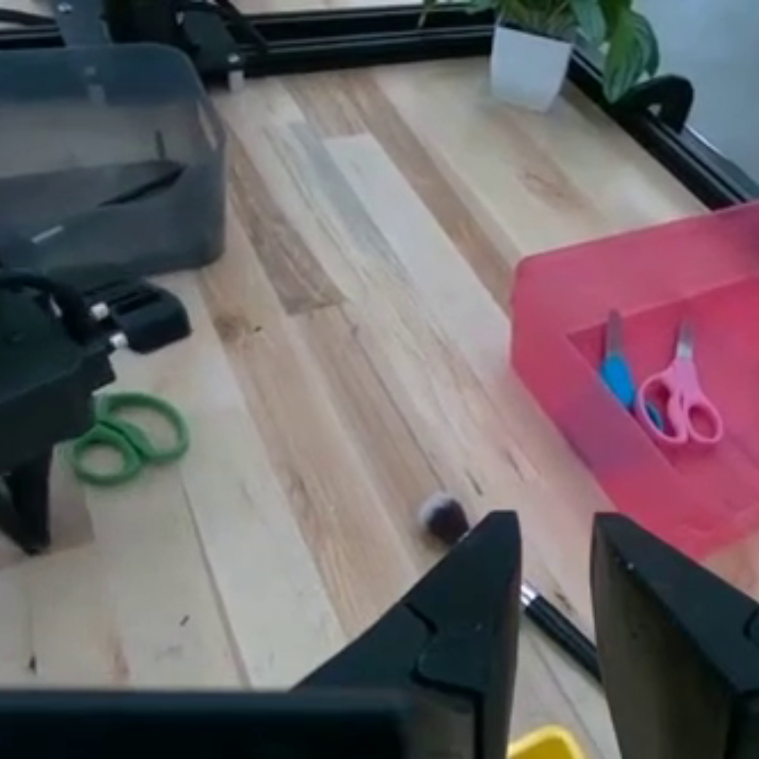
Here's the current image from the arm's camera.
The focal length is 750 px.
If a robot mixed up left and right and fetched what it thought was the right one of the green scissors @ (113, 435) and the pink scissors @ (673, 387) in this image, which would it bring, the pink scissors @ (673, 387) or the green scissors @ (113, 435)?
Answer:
The green scissors.
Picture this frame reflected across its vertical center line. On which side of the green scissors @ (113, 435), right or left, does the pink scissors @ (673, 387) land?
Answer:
Left.
